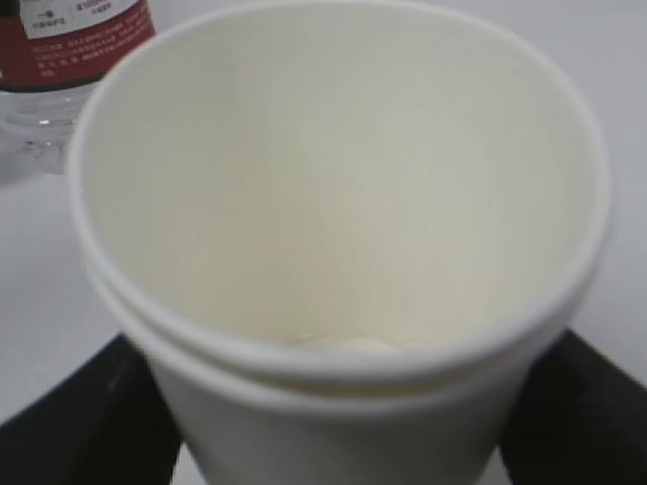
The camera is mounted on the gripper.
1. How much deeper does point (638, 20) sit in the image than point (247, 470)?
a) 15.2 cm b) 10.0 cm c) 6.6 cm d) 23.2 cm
d
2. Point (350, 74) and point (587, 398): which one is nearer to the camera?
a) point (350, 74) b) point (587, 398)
b
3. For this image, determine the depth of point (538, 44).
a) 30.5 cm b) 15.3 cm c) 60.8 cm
a
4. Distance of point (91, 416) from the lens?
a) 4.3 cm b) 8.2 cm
b
